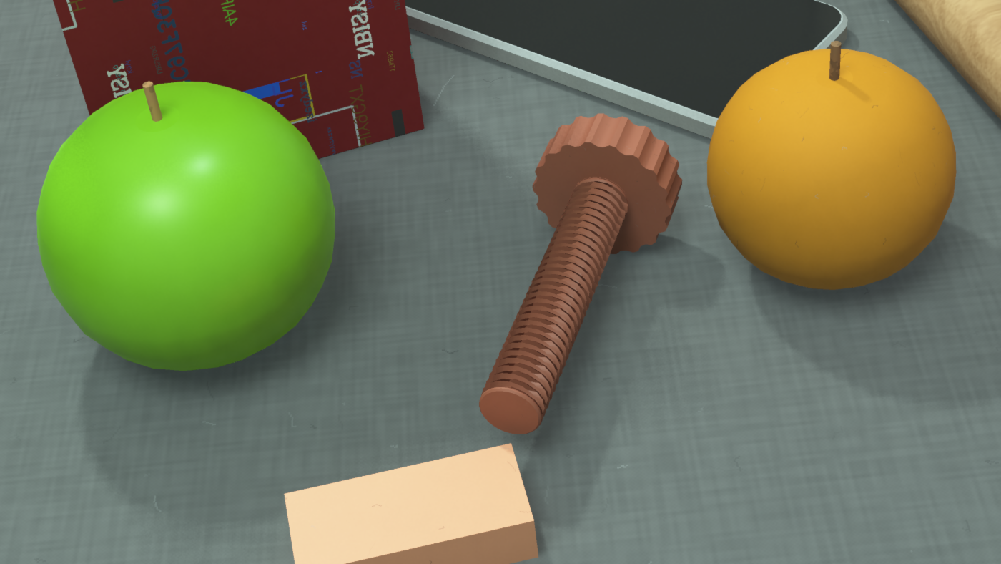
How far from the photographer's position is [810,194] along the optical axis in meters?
0.410

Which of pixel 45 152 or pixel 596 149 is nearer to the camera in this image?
pixel 596 149

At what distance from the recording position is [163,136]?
409 millimetres

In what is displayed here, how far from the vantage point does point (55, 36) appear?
57.3 centimetres

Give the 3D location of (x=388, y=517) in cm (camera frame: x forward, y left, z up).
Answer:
(38.7, 2.6, -5.4)

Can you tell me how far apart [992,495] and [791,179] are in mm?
88

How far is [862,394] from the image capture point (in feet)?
1.375

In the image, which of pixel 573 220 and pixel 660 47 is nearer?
pixel 573 220

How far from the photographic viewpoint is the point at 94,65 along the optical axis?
46.4cm

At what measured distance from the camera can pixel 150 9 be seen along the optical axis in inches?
18.06

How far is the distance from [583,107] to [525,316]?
0.120m

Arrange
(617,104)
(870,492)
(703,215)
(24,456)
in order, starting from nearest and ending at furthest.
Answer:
(870,492), (24,456), (703,215), (617,104)

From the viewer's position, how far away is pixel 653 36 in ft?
1.724

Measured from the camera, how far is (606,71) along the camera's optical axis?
20.26 inches

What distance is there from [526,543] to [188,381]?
11.0 cm

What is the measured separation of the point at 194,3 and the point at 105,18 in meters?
0.024

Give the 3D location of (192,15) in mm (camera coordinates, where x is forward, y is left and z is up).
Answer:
(464, 84, 73)
